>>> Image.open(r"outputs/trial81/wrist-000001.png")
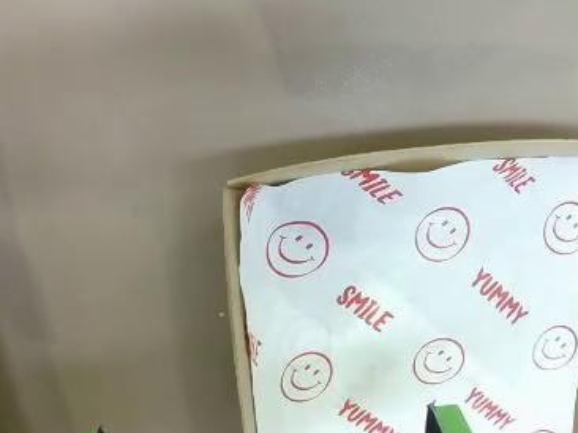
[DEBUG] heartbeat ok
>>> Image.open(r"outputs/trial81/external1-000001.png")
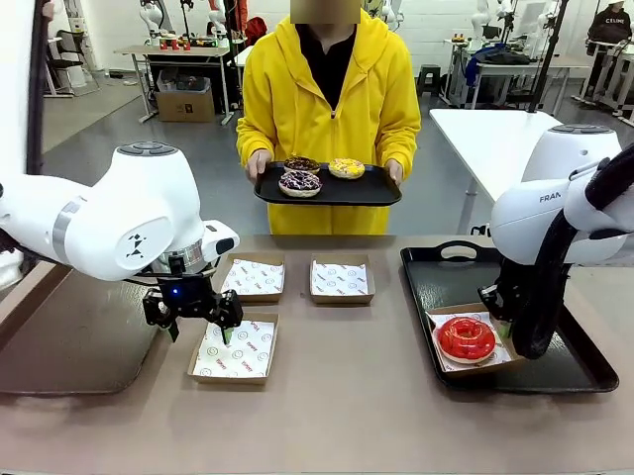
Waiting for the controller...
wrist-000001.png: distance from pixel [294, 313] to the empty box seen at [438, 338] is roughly 4.9 centimetres
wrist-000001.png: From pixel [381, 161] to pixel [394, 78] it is 2.5 centimetres.
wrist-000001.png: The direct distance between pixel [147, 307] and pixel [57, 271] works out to 3.0 centimetres.
